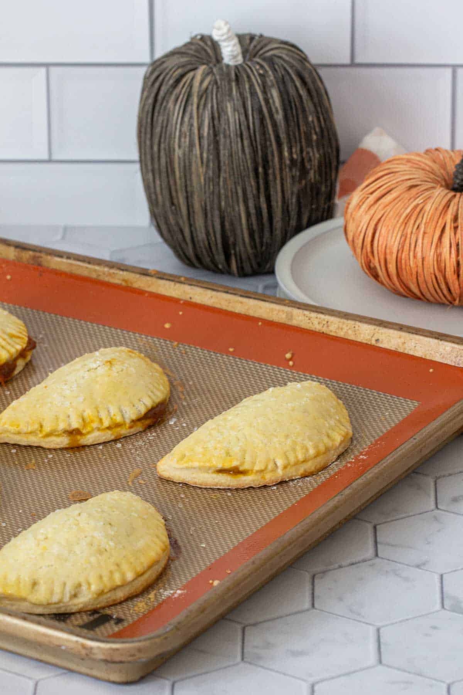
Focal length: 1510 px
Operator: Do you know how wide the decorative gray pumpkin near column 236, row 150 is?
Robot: approx. 0.6 feet
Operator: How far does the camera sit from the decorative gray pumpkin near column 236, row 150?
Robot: approx. 4.5 feet
